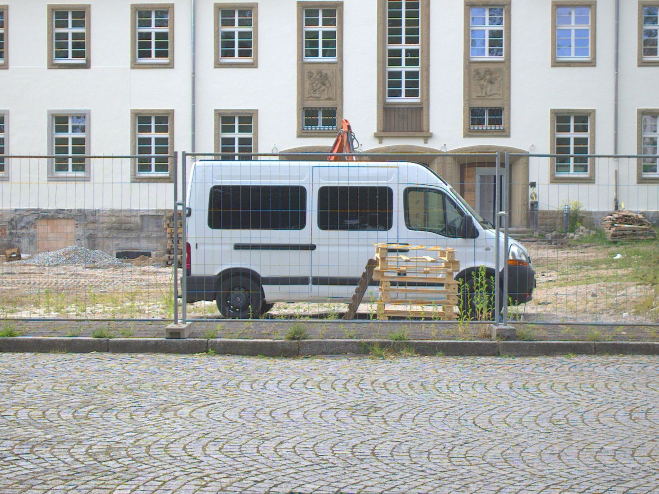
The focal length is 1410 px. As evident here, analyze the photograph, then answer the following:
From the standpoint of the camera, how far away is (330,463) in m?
8.12

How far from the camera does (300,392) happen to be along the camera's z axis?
36.4ft

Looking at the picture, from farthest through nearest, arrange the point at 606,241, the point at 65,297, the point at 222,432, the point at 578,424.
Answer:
the point at 606,241 > the point at 65,297 > the point at 578,424 > the point at 222,432

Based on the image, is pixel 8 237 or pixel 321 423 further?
pixel 8 237

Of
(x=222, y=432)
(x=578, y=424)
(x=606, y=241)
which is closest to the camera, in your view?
(x=222, y=432)

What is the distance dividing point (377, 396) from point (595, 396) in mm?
1704

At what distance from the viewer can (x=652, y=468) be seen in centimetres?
813

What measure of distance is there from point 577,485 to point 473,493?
666 mm

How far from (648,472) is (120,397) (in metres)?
4.55

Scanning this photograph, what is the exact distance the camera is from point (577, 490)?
24.9 ft

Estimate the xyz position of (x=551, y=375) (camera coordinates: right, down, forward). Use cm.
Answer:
(202, 116, 1284)

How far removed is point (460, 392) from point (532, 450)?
8.86 ft

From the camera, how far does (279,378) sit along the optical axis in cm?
1223

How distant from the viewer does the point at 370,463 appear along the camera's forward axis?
26.7 ft

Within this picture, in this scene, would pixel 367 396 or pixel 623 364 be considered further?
pixel 623 364

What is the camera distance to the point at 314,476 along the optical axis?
25.4 ft

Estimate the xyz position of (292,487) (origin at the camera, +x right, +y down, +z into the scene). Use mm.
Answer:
(-196, 1270, 7513)

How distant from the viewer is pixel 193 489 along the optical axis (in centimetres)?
735

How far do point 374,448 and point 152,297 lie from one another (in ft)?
62.0

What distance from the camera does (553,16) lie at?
48652mm

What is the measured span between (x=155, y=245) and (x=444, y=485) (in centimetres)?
4281

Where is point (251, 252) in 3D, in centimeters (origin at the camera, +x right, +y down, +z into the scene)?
(-117, 9, 2103)

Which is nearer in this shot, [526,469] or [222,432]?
[526,469]
